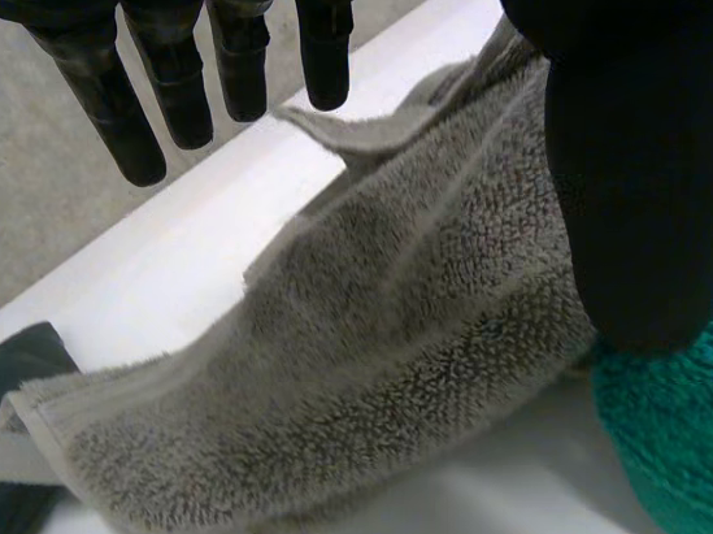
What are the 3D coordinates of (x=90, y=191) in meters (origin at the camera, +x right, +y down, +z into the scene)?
(-0.315, -0.089, 0.592)

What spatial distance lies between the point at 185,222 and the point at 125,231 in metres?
0.126

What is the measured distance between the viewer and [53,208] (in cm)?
57.2

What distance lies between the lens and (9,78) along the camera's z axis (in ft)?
1.725

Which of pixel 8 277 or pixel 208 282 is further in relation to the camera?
pixel 8 277

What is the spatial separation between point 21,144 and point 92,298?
0.243m

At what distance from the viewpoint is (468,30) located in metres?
0.549

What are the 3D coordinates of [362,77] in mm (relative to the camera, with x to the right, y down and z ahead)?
(7, -222, 603)

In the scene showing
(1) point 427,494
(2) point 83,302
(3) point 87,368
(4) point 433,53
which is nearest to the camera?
(1) point 427,494

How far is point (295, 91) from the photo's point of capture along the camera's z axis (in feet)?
2.368

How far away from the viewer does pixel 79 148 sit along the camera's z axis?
577mm

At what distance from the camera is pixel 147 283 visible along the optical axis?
1.283ft

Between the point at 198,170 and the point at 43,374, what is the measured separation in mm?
405

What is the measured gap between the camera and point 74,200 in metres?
0.583

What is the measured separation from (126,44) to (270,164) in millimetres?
262

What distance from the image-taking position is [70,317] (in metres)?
0.412

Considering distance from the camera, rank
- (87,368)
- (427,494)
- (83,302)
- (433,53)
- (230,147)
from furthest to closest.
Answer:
(230,147)
(433,53)
(83,302)
(87,368)
(427,494)

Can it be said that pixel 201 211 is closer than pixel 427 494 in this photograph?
No

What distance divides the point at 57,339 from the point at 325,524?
283mm

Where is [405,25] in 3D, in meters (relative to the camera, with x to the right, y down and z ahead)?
(0.070, -0.345, 0.739)

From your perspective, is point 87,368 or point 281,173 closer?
point 87,368

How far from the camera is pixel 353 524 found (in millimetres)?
160

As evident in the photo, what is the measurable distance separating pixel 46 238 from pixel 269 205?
1.107 feet
